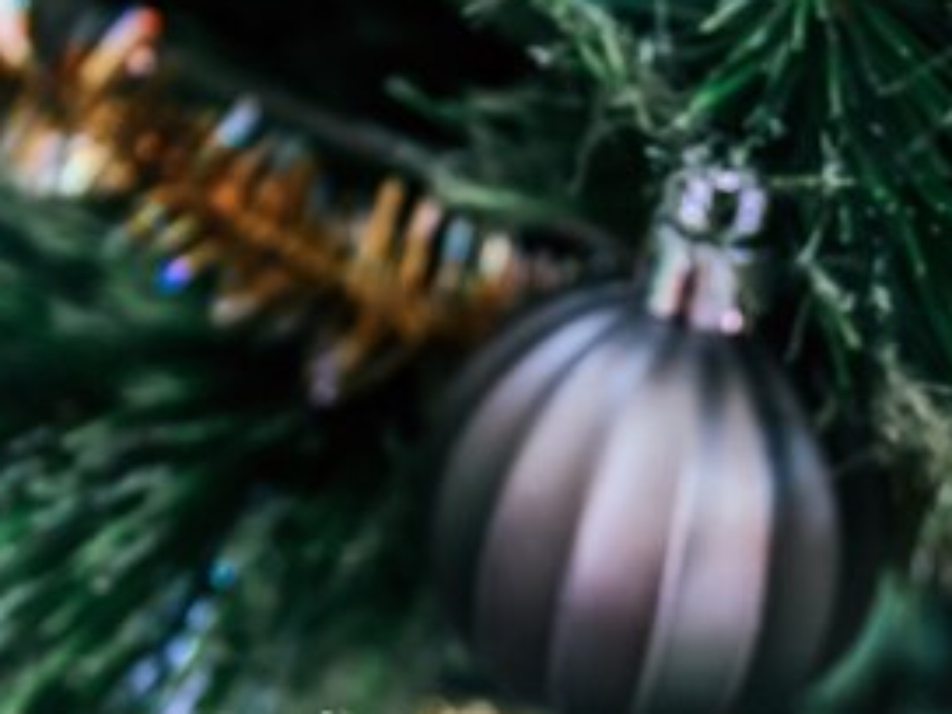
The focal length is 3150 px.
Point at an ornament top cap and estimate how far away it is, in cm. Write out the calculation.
Location: (708, 250)
Endpoints: (694, 327), (719, 166)
Size in pixels = sqrt((719 - 694)**2 + (327 - 166)**2) = 163 px
Physical size ~ 2.1 cm
Distance = focal length * physical size / size in pixels = 3150 * 2.1 / 163 = 40.6 cm
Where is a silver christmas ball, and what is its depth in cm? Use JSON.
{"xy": [642, 509], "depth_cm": 40.1}
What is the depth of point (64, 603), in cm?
42.9
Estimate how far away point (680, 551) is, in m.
0.404
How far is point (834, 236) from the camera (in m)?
0.392
